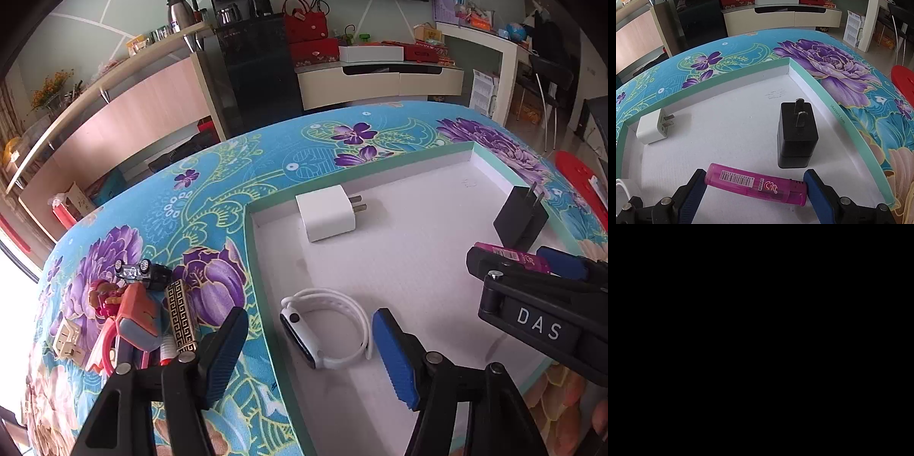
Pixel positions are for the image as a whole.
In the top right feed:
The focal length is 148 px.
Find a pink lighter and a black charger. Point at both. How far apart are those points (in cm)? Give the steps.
Pink lighter: at (757, 184), depth ≈ 10.3 cm
Black charger: at (797, 134), depth ≈ 10.3 cm
Gap across the image ≈ 4.6 cm
Depth gap = 10.3 - 10.3 = 0.0 cm
Straight-line distance = sqrt(gap across the image^2 + depth gap^2) = sqrt(4.6^2 + 0.0^2) = 4.6 cm
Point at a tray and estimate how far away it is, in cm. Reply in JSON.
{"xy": [731, 140], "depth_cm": 16.5}
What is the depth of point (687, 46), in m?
1.07
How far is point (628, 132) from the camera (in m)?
0.18
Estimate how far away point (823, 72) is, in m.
0.21
